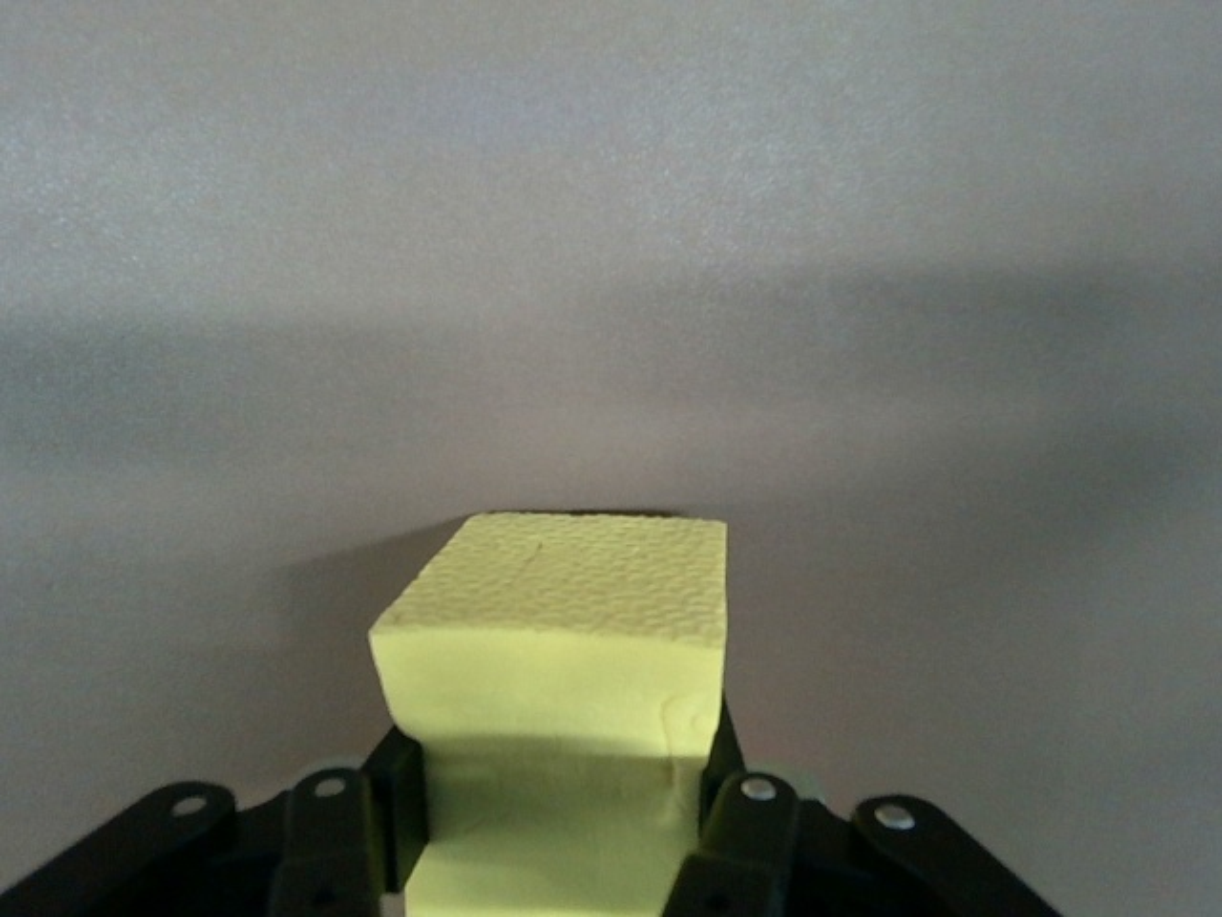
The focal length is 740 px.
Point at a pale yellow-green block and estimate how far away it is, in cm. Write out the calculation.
Position in the image: (548, 658)
Edges: (392, 715), (716, 715)
Span in the image = 716 − 392 = 324 px
Actual span ≈ 5.4 cm
Distance from the camera = focal length × actual span ÷ span in the image = 740 × 5.4 ÷ 324 = 12.3 cm
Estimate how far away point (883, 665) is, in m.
0.206
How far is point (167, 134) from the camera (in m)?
0.148
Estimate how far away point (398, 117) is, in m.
0.154
